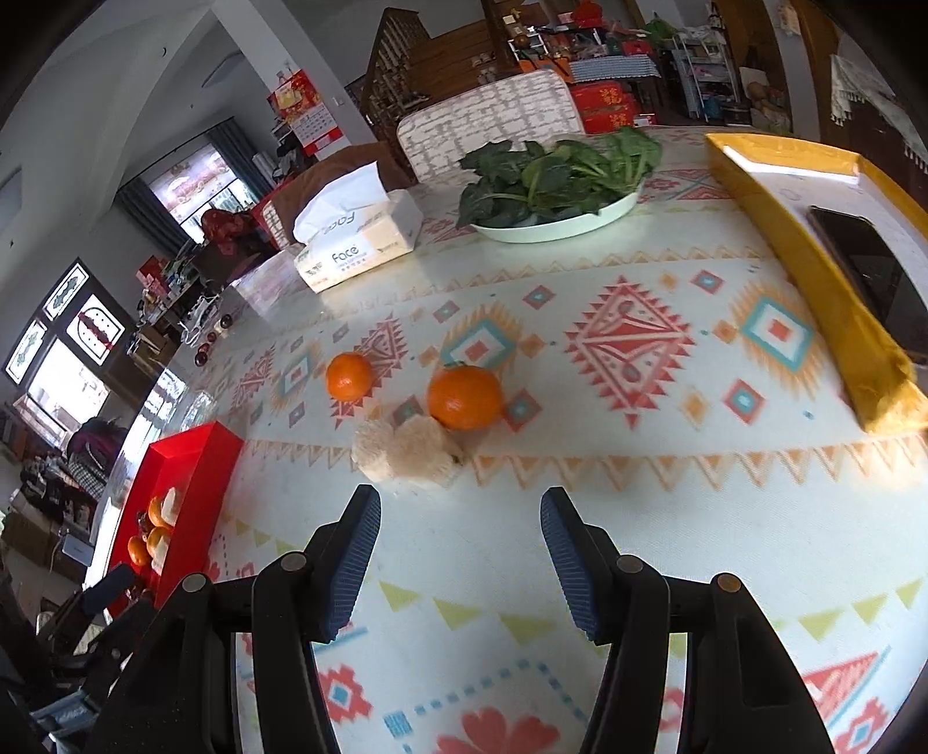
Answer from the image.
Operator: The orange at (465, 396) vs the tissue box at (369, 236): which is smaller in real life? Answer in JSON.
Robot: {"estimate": "orange"}
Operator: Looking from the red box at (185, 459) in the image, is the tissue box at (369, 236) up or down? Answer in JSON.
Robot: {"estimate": "up"}
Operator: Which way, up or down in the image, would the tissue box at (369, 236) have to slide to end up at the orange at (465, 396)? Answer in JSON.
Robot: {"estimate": "down"}
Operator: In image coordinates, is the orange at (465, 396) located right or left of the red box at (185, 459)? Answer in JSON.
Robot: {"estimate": "right"}
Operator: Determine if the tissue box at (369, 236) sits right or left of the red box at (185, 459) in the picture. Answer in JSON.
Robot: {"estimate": "right"}
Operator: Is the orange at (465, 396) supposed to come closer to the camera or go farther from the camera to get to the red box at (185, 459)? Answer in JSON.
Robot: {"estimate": "farther"}
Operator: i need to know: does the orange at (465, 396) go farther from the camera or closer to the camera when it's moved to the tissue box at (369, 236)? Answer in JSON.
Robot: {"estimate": "farther"}
